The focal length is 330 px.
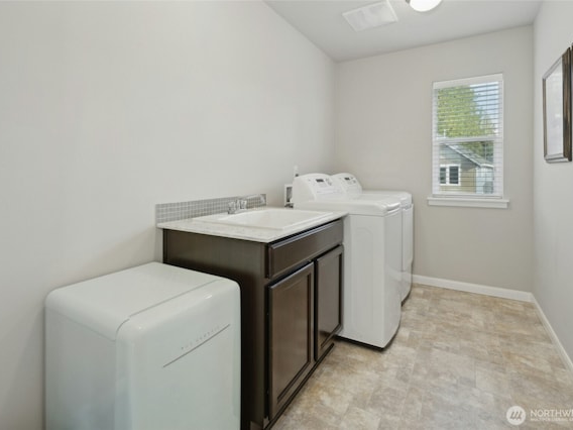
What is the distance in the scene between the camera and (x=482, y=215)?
3300 millimetres

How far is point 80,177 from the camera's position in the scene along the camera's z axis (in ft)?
4.49

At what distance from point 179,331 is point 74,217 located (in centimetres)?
73

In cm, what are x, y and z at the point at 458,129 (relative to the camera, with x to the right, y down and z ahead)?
(176, -88, 340)

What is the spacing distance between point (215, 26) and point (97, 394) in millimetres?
2046

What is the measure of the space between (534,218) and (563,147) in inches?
46.8

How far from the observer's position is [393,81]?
142 inches

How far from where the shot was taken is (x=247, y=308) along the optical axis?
4.77 feet

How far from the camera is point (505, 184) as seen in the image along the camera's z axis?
320 cm

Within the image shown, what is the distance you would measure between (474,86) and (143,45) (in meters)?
3.14

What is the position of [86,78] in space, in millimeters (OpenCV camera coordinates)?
(-859, -586, 1367)

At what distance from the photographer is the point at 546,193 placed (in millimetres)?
2575

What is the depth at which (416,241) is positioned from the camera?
362 centimetres

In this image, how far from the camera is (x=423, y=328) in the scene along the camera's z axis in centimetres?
256

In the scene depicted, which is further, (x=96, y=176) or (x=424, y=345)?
(x=424, y=345)

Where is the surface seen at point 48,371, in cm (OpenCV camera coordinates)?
(-92, 61, 124)

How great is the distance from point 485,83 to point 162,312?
3.61 metres

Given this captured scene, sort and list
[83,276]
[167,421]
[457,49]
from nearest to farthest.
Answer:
1. [167,421]
2. [83,276]
3. [457,49]

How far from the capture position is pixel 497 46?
10.4 feet

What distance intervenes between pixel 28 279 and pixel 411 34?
3.54m

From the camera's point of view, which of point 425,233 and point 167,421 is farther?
point 425,233

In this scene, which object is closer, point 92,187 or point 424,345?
point 92,187

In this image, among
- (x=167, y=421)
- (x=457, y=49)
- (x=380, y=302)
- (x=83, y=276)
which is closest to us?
(x=167, y=421)
